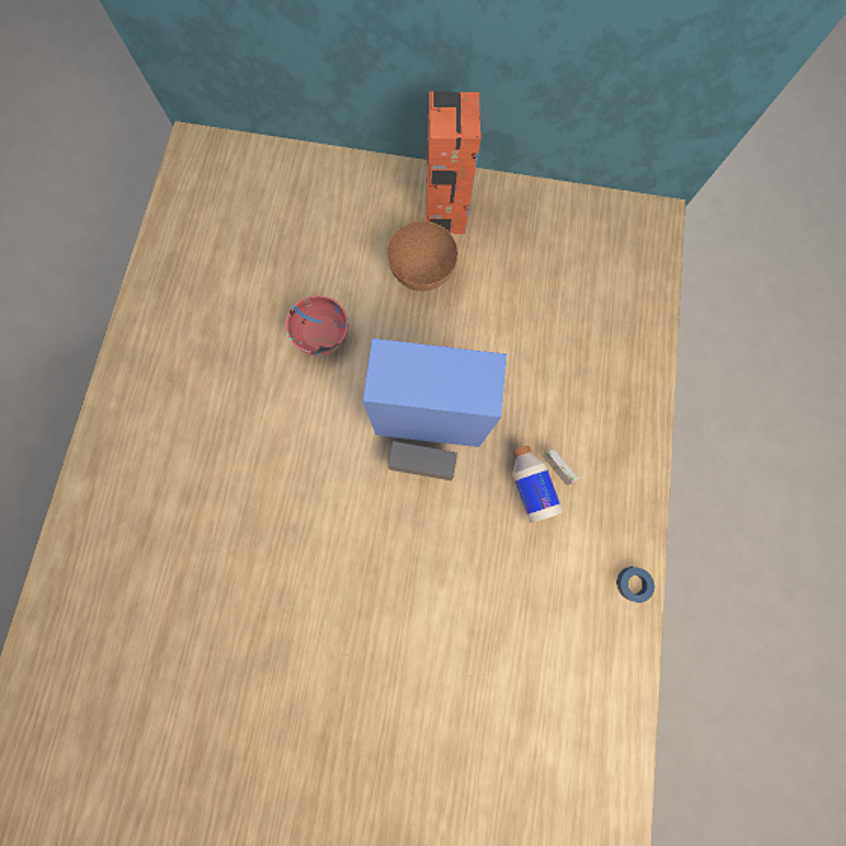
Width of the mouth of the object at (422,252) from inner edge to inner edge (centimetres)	12.7
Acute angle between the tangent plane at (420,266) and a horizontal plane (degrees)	0
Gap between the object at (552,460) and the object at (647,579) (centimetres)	16.8
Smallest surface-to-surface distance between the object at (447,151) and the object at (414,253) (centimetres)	2.1
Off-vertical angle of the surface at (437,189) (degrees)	0
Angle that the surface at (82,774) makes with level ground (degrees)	0
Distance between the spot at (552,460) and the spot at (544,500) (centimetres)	8.0
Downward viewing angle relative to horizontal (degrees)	77
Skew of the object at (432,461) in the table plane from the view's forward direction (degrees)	85
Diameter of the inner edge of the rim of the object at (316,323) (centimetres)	10.4
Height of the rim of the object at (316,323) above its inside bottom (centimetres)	3.9
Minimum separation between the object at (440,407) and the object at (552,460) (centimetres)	11.4
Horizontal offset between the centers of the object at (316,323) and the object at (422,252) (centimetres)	22.9
